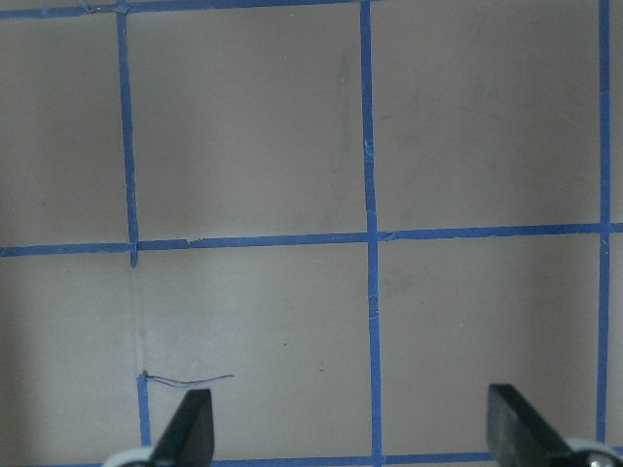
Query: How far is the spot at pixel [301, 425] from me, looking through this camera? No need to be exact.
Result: 0.48 m
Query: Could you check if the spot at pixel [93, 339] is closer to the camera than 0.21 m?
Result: No
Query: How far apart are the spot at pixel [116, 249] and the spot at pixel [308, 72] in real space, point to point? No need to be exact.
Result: 0.27 m
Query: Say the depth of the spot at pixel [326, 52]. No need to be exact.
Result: 0.45 m
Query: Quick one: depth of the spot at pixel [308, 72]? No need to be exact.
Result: 0.45 m
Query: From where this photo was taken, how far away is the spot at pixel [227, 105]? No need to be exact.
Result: 0.46 m
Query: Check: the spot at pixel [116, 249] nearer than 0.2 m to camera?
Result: No
